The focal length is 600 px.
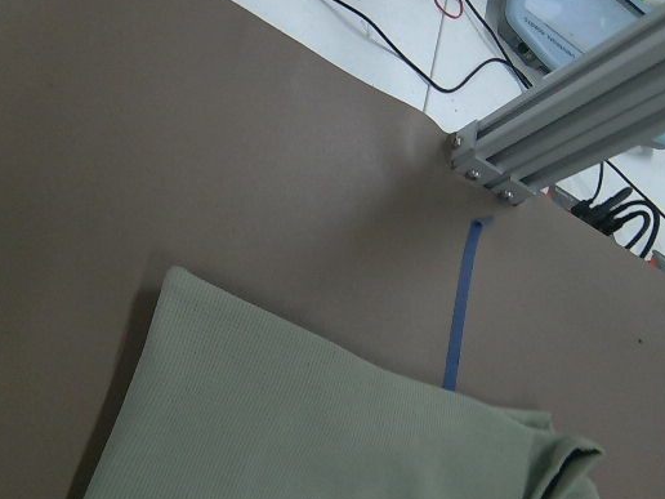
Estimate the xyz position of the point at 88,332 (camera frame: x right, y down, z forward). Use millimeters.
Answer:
(-113, 38, 272)

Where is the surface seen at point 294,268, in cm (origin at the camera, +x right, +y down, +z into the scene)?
(-2.2, 1.1, 34.2)

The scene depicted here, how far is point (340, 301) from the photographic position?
1.156ft

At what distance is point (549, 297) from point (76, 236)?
33.3 cm

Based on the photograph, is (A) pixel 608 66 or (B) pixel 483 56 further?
(B) pixel 483 56

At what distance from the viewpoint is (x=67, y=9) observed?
315mm

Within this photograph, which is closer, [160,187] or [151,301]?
[151,301]

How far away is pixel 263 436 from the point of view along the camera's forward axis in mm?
301

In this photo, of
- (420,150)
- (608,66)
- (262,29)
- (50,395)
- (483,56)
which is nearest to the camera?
(50,395)

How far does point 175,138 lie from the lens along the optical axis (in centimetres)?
32.7

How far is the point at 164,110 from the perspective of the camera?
1.077 feet

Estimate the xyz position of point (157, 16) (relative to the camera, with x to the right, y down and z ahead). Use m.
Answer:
(-0.101, -0.135, 0.344)

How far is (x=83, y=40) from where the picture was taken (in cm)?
31.5

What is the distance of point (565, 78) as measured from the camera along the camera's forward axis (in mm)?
366

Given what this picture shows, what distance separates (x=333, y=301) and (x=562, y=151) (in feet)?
0.585

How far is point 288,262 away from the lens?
34.1 cm

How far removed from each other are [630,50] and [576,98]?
36mm

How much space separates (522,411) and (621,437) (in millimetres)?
102

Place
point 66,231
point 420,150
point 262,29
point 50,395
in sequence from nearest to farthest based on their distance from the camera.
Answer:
1. point 50,395
2. point 66,231
3. point 262,29
4. point 420,150

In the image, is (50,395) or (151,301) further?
(151,301)

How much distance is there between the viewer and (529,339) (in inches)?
16.84

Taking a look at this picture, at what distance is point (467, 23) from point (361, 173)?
1.253 feet

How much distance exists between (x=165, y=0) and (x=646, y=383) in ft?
1.471
